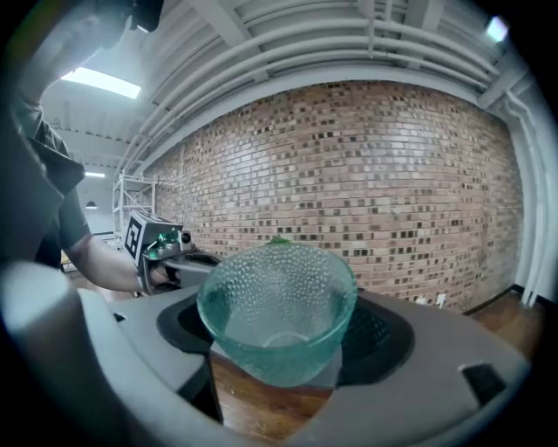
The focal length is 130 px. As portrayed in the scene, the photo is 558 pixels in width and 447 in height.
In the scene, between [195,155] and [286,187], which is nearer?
[286,187]

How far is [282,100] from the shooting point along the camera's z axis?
0.967 meters

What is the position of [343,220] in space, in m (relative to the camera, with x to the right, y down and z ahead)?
(0.465, -0.001, 0.875)

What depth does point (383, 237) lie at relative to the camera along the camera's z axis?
782 mm

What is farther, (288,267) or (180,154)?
(180,154)

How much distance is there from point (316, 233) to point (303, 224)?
112 millimetres

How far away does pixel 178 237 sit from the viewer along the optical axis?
0.188m

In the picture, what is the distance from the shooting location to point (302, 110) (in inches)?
36.14

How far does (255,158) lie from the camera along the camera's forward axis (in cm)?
108.4

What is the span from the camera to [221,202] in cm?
123.3

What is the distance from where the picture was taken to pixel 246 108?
3.594ft

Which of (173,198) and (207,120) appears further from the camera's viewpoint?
(173,198)

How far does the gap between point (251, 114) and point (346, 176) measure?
42.27 inches

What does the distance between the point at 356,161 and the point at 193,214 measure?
169.5 cm

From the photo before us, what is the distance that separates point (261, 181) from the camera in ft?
3.516

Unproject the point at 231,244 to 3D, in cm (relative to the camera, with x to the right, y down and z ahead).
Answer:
(-45.3, 23.4, 121.3)

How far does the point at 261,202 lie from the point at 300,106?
91.6 centimetres
